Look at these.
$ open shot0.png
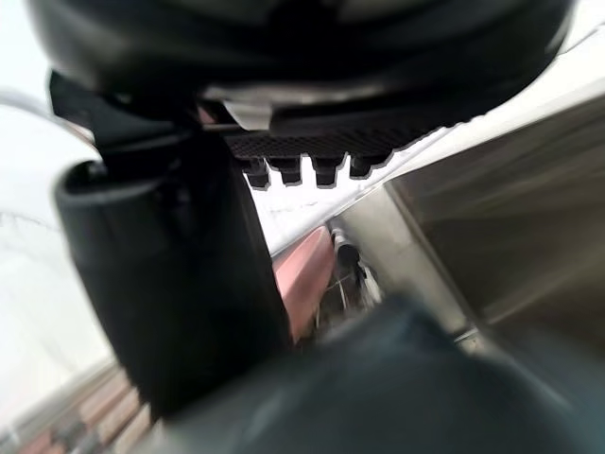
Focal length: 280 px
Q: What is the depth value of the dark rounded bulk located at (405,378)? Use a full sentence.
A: Relative to the camera, the dark rounded bulk located at (405,378) sits at a depth of 5.6 centimeters.
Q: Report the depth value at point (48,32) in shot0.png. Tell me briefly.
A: Point (48,32) in shot0.png sits 4.0 centimeters from the camera.
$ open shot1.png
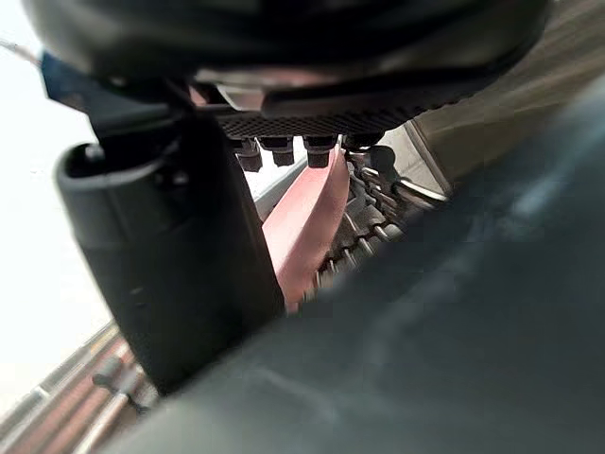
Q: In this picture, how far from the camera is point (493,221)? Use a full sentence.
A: Relative to the camera, point (493,221) sits at a depth of 6.7 centimeters.
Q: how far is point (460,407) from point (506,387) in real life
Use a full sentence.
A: Taking depth into account, point (506,387) and point (460,407) are 1.1 centimeters apart.
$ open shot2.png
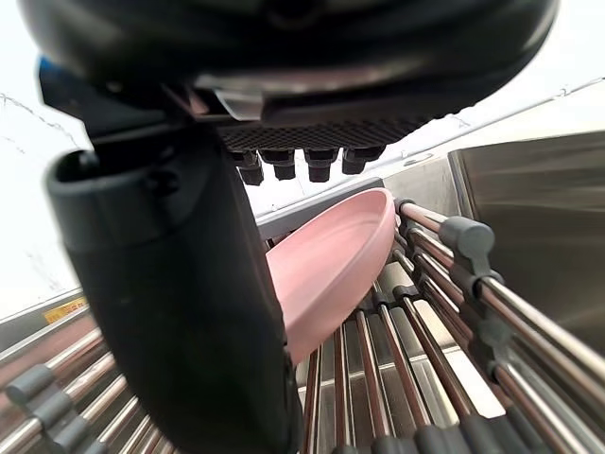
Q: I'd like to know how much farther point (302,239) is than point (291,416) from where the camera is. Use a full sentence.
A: Behind point (291,416), at a greater camera distance, sits point (302,239), by 19.5 centimeters.
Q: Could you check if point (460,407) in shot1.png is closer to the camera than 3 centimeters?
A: No
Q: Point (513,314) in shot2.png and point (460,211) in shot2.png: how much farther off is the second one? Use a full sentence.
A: The front-to-back separation from point (513,314) in shot2.png back to point (460,211) in shot2.png is 18.0 centimeters.
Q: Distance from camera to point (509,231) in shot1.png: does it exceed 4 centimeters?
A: Yes
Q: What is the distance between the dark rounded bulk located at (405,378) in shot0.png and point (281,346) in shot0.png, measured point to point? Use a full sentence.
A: The Euclidean distance from the dark rounded bulk located at (405,378) in shot0.png to point (281,346) in shot0.png measures 2.9 centimeters.
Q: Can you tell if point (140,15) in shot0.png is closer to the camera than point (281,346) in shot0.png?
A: Yes
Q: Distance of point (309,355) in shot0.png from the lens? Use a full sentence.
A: From the lens, point (309,355) in shot0.png is about 6.6 centimeters away.
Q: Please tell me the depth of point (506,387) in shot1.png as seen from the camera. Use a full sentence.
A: Looking through the camera, point (506,387) in shot1.png is about 6.1 centimeters away.
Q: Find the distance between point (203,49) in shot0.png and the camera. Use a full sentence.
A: Looking through the camera, point (203,49) in shot0.png is about 4.2 centimeters away.
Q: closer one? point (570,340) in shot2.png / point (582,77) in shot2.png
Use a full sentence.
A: When point (570,340) in shot2.png and point (582,77) in shot2.png are compared by distance to the camera, the closer is point (570,340) in shot2.png.
